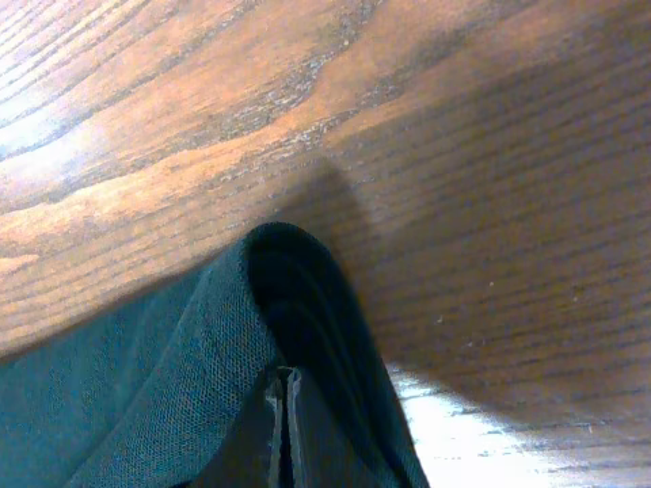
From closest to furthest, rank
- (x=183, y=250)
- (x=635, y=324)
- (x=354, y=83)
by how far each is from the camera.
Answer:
(x=635, y=324), (x=354, y=83), (x=183, y=250)

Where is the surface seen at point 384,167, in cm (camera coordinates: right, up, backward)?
(1.6, 2.1, -12.5)

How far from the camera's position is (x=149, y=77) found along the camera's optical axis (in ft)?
0.513

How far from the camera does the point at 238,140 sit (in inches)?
5.59

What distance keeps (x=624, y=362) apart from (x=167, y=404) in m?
0.111

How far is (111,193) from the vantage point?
163 millimetres

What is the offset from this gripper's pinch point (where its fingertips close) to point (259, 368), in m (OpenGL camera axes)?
(-0.006, 0.005, -0.008)

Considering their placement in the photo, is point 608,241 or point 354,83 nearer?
point 608,241

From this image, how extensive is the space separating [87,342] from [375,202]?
0.398 ft

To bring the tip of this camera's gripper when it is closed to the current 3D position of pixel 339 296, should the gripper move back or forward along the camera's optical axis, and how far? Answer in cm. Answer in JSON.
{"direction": "forward", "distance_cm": 3.0}

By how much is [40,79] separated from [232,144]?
10.7cm

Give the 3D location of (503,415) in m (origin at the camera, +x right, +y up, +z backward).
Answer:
(0.044, -0.043, -0.113)

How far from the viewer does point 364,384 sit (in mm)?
123

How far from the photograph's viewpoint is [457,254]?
118 millimetres

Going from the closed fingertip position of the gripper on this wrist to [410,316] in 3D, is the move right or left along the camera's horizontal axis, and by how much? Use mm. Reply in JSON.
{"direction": "right", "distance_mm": 32}

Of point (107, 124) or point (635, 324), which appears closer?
point (635, 324)

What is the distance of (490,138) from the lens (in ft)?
0.378

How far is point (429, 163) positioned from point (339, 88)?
35mm

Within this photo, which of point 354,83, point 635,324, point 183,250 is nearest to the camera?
point 635,324

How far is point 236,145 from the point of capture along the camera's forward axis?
14.2 centimetres

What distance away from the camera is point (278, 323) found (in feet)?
0.392

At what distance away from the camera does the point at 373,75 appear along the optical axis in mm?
126

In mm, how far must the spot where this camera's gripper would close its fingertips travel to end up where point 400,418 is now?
43

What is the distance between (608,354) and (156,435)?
0.114 metres

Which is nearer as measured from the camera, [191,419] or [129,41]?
[191,419]

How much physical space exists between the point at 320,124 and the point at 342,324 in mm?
59

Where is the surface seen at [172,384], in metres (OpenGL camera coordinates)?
(-0.041, -0.038, -0.115)
